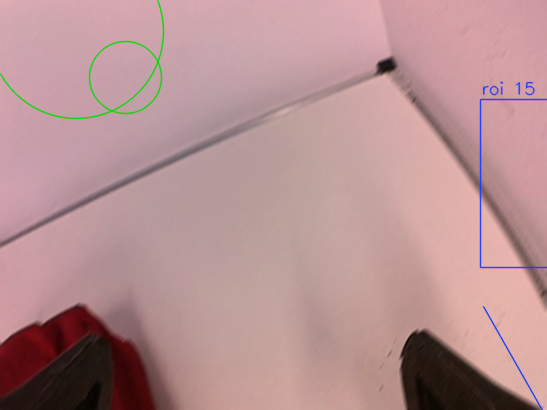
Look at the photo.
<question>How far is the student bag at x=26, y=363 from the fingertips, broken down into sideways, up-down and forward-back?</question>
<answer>Left by 22.2 cm / down by 17.5 cm / forward by 8.2 cm.</answer>
